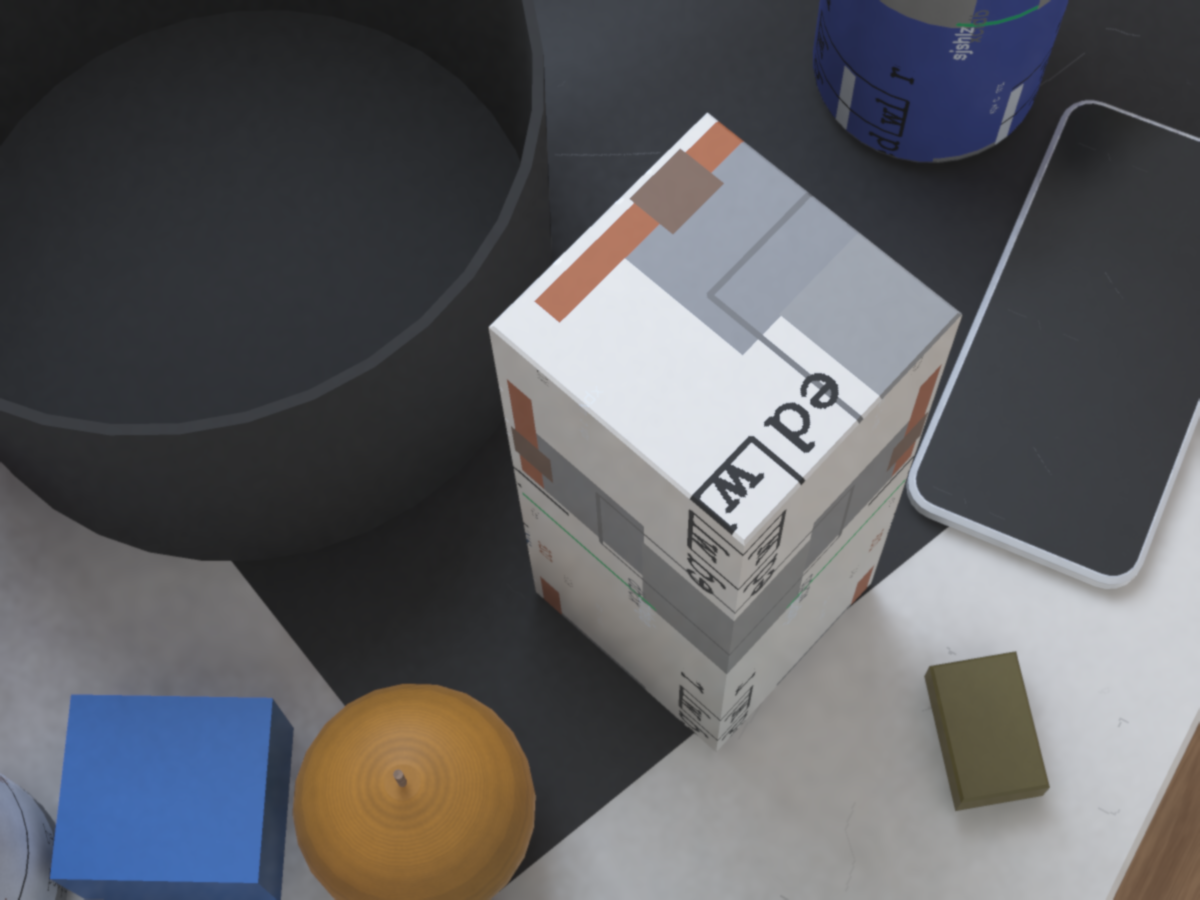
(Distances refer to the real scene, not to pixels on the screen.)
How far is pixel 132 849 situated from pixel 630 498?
0.639 ft

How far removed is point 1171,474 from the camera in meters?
0.629

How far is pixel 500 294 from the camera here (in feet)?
1.877

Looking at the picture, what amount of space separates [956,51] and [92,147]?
0.913 ft

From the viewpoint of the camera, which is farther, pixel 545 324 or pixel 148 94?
pixel 148 94

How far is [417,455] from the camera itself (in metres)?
0.605

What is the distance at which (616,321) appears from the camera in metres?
0.443

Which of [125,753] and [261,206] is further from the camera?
[261,206]

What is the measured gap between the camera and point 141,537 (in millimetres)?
620

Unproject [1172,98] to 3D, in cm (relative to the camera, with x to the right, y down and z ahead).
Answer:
(18.6, -11.4, 68.2)

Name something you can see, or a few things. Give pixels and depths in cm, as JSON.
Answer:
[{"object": "phone", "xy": [1079, 357], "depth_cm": 64.3}]

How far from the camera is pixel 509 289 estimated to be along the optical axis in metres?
0.578

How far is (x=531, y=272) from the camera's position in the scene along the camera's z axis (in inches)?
23.65

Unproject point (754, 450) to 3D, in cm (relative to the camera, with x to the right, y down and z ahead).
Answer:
(3.2, 0.0, 43.2)

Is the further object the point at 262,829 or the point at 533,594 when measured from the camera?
the point at 533,594

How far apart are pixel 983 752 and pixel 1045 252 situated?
0.532ft

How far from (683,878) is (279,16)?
312 millimetres

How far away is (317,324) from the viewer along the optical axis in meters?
0.657
